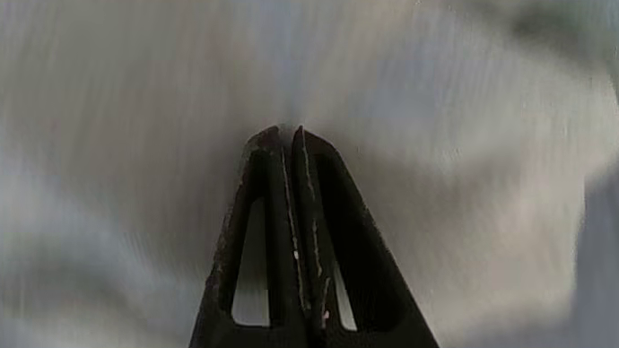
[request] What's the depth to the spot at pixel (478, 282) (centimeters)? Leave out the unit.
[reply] 17.1
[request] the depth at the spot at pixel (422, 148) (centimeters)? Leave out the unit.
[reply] 15.6
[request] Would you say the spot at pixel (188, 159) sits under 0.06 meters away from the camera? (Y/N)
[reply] N.
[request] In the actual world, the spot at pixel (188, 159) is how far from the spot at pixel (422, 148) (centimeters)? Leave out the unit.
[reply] 6.2
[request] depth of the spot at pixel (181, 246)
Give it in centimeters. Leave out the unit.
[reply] 16.0
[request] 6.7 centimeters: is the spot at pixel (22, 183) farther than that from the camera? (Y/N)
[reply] Y.
